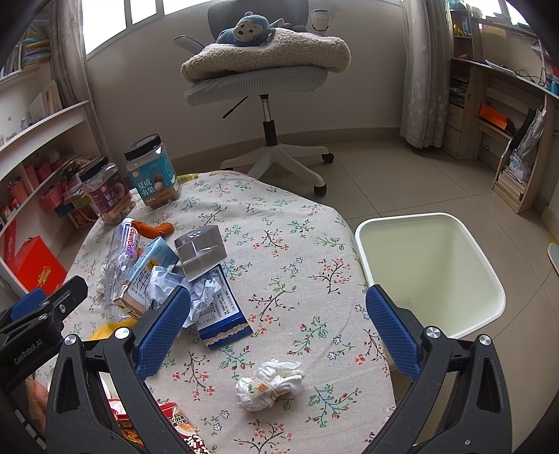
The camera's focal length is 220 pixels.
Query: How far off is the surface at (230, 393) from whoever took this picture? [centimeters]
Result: ~16.8 centimeters
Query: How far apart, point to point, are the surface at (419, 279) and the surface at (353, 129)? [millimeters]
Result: ~1163 millimeters
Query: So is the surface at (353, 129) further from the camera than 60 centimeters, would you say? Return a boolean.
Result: true
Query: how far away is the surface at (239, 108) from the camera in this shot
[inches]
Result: ~44.1 inches
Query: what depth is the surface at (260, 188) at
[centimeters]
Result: ~49.7 centimeters
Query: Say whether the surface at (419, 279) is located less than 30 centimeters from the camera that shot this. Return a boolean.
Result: false
